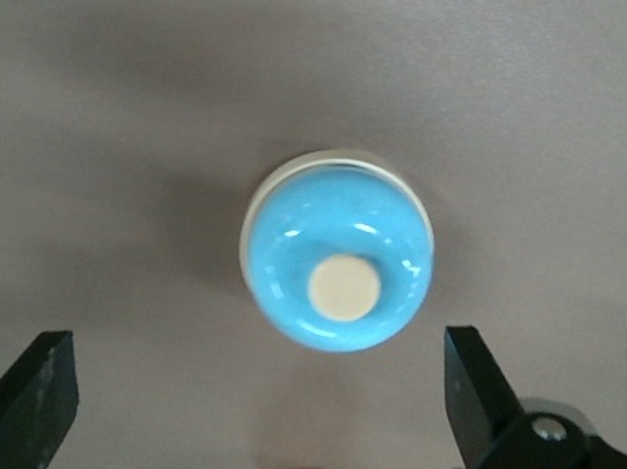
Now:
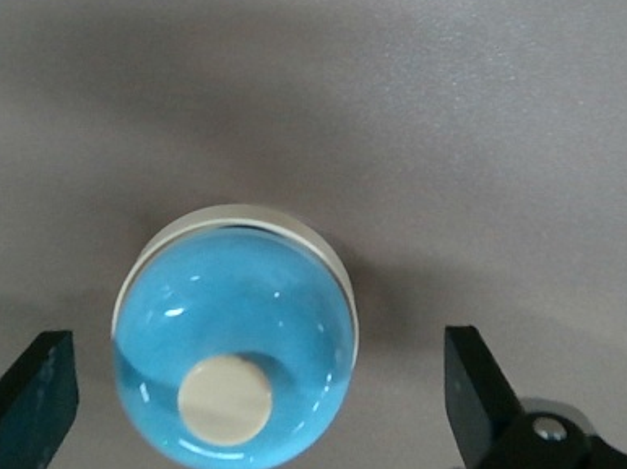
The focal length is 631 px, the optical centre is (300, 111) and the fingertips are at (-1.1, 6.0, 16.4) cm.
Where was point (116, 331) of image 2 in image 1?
[247, 249]
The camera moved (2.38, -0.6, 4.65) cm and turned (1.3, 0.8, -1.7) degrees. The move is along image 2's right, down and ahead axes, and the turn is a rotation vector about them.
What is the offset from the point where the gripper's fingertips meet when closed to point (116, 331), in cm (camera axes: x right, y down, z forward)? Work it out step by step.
Match in image 1: (247, 249)
Lens distortion: small
Corrected for the turn = (247, 249) rotated by (-1.3, -0.8, 1.7) degrees = (234, 262)
Parallax in x = 234 − 116 = 118 px
Pixels from centre = 234 − 300 = -66 px
Depth = (focal length × move right − pixels from centre × move ahead) / parallax = (631 × 2.38 − (-66) × 4.65) / 118 = (1501.78 − (-306.9)) / 118 = 1808.68 / 118 = 15.3 cm
Right of the camera = (x − centre x) × depth / focal length = (116 − 300) × 15.3 / 631 = -4.5 cm
Down from the camera = (y − centre y) × depth / focal length = (331 − 111) × 15.3 / 631 = 5.3 cm
From the fingertips = (right, down, depth) − fingertips = (-4.5, 5.3, 15.3) − (-1.1, 6.0, 16.4) = (-3.4, -0.7, -1.1) cm
If I closed now, would that point be between the fingertips? maybe
